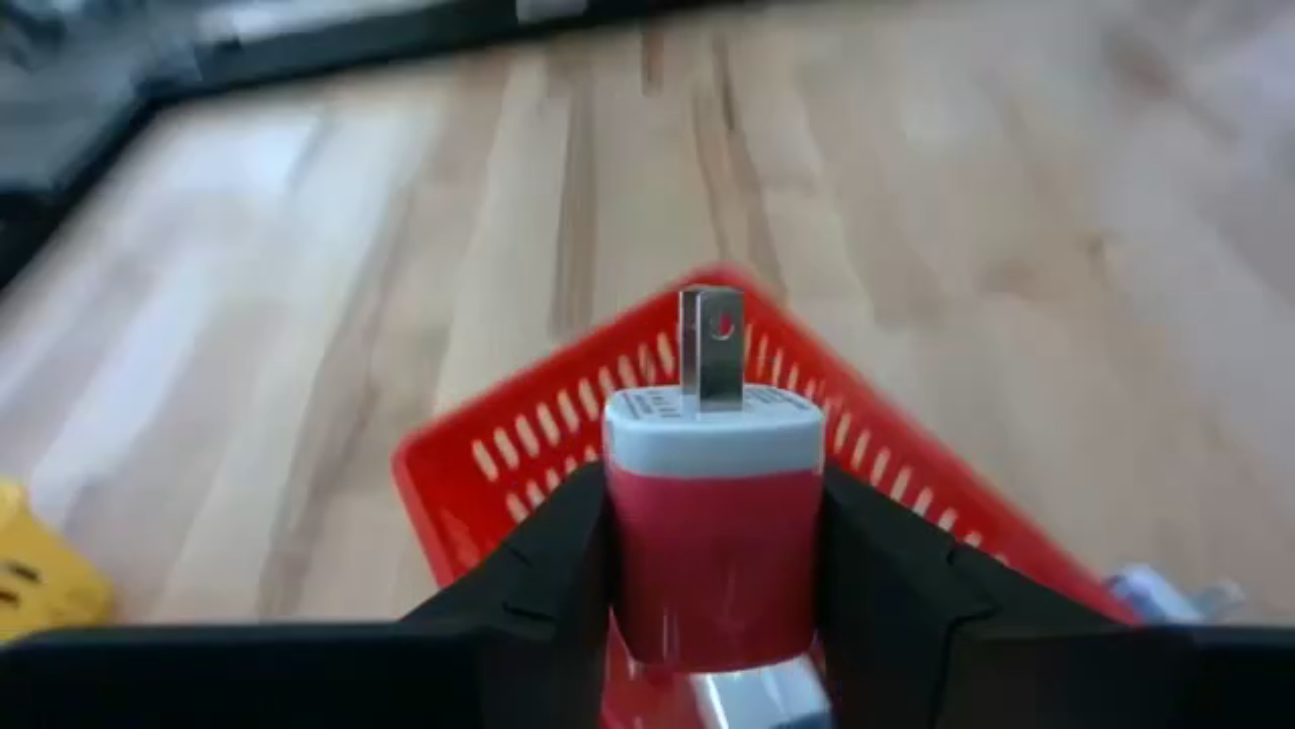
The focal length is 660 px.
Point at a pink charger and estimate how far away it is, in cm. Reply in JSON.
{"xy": [713, 442], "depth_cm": 8.0}
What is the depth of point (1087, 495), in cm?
19.4
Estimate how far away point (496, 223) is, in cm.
32.7
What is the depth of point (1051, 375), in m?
0.222
